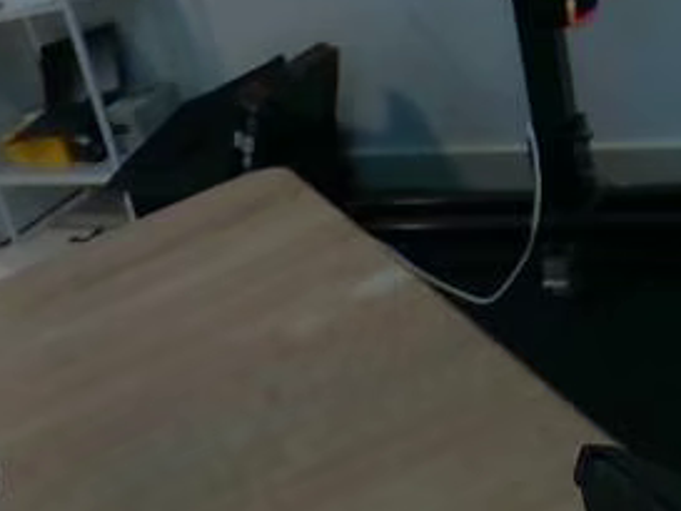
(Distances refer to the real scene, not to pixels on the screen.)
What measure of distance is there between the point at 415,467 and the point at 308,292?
15.3 centimetres

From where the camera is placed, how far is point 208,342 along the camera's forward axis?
0.483m

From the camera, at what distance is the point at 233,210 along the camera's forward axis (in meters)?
0.611

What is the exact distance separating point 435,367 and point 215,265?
17.5cm

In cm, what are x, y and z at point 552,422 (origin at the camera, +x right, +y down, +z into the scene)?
(7.3, 5.9, 36.8)

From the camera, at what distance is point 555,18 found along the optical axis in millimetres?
1344

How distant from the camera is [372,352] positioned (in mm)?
439

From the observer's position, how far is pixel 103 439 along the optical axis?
43.1cm

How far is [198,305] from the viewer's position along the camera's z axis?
0.518 metres

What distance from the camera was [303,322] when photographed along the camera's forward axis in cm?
47.7

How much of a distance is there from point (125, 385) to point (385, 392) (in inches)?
5.18

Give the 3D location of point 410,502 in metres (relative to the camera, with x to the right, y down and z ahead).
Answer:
(0.023, 0.084, 0.349)

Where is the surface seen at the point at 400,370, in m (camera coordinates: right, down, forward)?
(0.024, 0.047, 0.421)

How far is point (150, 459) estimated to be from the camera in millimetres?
409

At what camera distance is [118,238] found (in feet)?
2.009
